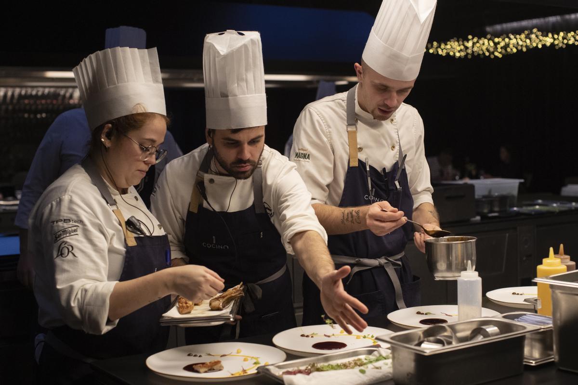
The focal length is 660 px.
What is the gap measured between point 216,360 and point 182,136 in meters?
6.24

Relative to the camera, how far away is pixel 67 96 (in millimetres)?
6895

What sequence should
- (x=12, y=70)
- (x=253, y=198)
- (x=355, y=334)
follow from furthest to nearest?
(x=12, y=70) > (x=253, y=198) > (x=355, y=334)

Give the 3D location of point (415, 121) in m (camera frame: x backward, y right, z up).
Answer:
(-2.78, 0.54, 0.30)

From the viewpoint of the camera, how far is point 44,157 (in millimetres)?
3340

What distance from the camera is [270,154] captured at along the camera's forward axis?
2297mm

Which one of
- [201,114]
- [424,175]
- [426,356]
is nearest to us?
[426,356]

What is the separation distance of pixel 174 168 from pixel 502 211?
319 cm

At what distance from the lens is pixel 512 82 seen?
29.2 feet

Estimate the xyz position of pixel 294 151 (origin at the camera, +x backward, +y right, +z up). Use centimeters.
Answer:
(-260, 2, 16)

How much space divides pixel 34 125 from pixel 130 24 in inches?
81.1

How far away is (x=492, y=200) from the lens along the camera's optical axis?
4715mm

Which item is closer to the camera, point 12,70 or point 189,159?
point 189,159

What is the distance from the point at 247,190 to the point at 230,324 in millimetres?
464

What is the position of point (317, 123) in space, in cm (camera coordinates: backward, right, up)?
(-256, 11, 27)

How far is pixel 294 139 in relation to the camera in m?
2.63

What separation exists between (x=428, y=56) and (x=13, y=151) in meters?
4.95

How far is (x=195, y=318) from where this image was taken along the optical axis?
5.64 ft

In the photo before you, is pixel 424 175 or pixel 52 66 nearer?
pixel 424 175

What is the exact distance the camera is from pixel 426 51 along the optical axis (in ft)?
27.0

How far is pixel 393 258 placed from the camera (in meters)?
2.57

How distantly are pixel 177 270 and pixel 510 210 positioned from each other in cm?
374

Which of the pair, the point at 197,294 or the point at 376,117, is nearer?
the point at 197,294
